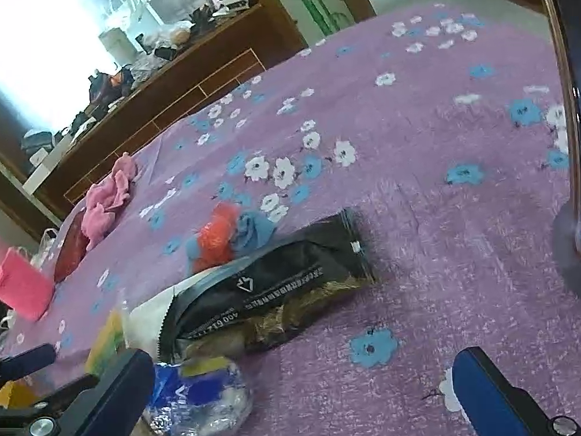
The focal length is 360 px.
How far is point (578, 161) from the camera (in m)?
0.085
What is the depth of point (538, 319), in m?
0.126
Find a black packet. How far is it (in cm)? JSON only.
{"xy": [260, 300], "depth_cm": 18.7}
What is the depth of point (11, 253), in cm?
39.9
